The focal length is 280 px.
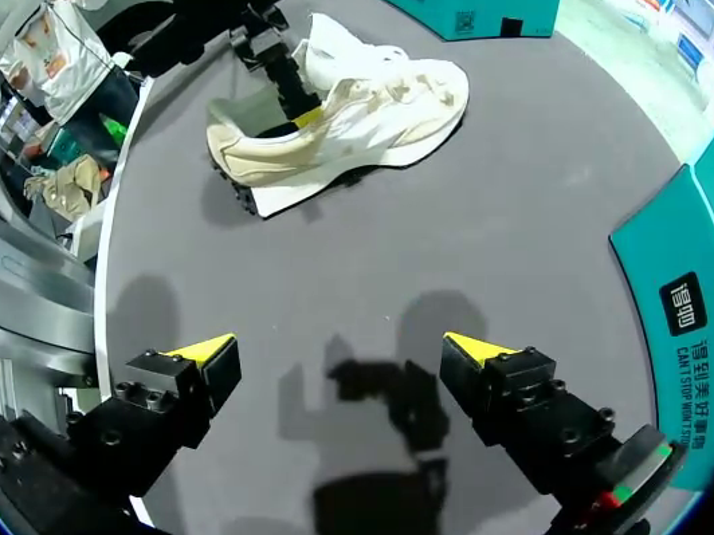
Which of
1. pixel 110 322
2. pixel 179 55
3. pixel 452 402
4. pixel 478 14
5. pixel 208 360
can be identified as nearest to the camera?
pixel 208 360

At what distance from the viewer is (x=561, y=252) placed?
0.228 metres

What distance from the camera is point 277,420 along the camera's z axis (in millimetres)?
215

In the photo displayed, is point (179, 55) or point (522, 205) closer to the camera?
point (179, 55)

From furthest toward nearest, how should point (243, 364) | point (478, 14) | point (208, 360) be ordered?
point (478, 14), point (243, 364), point (208, 360)

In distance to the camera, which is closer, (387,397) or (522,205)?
(387,397)

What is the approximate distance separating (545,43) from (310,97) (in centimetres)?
56.3

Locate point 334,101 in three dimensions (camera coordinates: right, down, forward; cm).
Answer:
(-1.6, -13.1, 19.7)

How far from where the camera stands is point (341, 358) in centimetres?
22.8

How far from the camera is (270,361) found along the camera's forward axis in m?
0.233

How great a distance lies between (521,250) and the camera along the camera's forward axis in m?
0.236

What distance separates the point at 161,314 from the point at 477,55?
0.578 meters

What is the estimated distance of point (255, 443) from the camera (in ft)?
0.685

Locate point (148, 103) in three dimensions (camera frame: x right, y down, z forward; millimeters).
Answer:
(-469, -356, 431)

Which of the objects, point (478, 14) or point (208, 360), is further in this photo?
point (478, 14)

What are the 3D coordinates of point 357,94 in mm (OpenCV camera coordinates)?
(2, -141, 202)

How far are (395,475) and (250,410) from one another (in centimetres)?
13.7

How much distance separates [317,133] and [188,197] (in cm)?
20.6

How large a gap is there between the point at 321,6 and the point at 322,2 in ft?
0.127

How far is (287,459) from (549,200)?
0.355m

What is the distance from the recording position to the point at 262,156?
0.683 feet

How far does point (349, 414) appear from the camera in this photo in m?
0.211

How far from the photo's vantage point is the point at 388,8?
1.396ft
